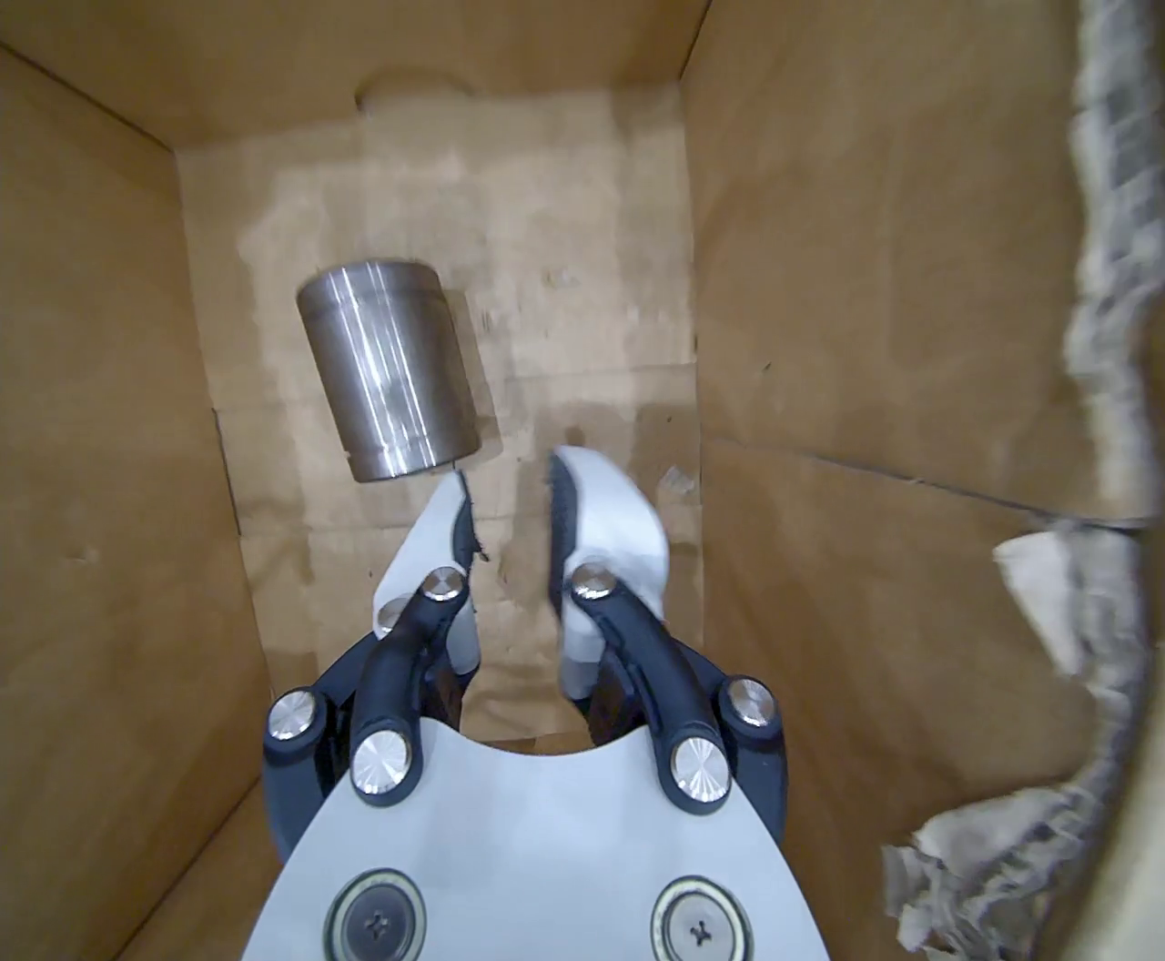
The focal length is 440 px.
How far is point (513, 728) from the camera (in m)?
0.227
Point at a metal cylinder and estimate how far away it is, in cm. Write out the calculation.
Position in the image: (378, 321)
Endpoints: (359, 263), (425, 469)
Size in pixels = sqrt((425 - 359)^2 + (469 - 263)^2) = 216 px
True size ≈ 7.2 cm
Depth = focal length * true size / size in pixels = 440 * 7.2 / 216 = 14.7 cm
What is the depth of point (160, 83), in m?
0.138
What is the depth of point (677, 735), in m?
0.068
